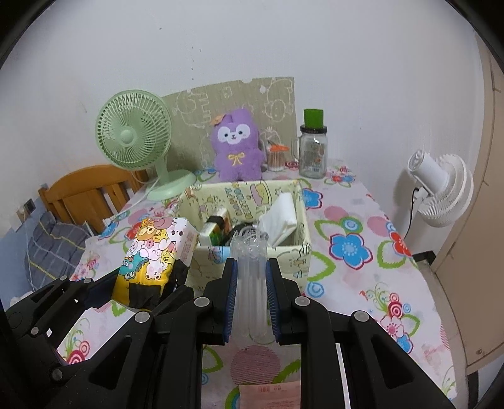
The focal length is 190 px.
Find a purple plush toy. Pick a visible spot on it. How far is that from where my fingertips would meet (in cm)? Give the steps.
Where the fingertips would meet: at (252, 268), depth ≈ 12.9 cm
Purple plush toy: at (235, 138), depth ≈ 48.5 cm
Ahead = object depth - fingertip depth = 48.5 - 12.9 = 35.6 cm
Right of the fingertips ≈ -4.1 cm
Down from the fingertips ≈ -24.0 cm
Straight-line distance = √(ahead² + right² + down²) = √(35.6² + (-4.1)² + (-24.0)²) = 43.1 cm
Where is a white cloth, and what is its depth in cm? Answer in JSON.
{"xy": [279, 222], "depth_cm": 25.7}
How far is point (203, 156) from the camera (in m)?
0.62
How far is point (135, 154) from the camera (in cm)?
38.8
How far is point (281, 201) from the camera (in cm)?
27.6
